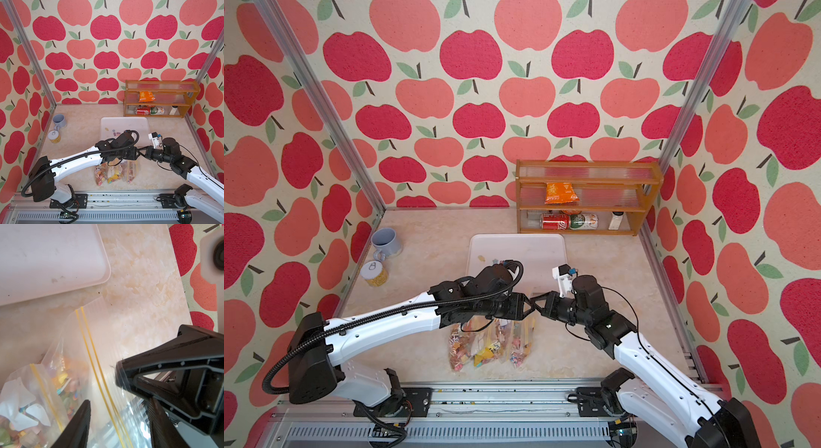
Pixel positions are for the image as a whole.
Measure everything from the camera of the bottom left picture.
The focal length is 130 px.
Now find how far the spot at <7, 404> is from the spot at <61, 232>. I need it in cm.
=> 27.5 cm.
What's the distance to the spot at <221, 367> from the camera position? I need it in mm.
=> 80 mm.
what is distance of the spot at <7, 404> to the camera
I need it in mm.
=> 127 mm.
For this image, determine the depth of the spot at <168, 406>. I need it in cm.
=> 9.7 cm.
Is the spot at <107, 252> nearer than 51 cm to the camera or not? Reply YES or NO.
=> YES.
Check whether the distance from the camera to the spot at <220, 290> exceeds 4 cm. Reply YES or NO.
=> YES.
